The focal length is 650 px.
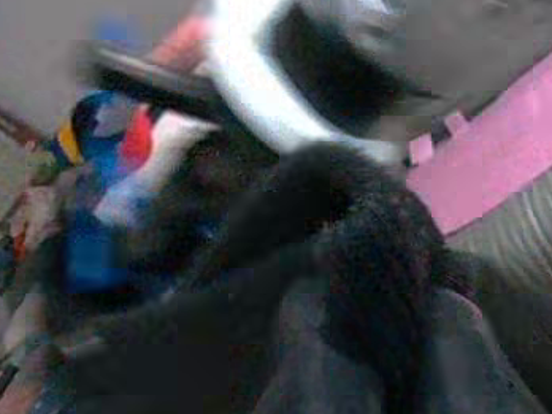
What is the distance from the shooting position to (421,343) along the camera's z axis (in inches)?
2.75

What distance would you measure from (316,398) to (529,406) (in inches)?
0.87

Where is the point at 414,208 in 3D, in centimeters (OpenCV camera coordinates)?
(1.7, 0.0, 7.9)

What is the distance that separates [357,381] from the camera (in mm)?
65

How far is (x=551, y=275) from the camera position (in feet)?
2.68

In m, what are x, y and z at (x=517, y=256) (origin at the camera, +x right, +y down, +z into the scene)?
(0.328, 0.066, 0.842)

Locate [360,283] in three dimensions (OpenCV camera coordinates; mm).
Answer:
(10, 9, 72)

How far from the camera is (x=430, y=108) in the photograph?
0.591ft

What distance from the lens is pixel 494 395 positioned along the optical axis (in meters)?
0.06

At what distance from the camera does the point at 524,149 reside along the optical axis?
0.96 metres

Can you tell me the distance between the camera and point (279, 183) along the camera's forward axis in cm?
11.8

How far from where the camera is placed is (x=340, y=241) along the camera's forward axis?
7.4 cm

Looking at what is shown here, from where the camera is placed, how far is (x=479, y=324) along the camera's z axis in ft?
0.24
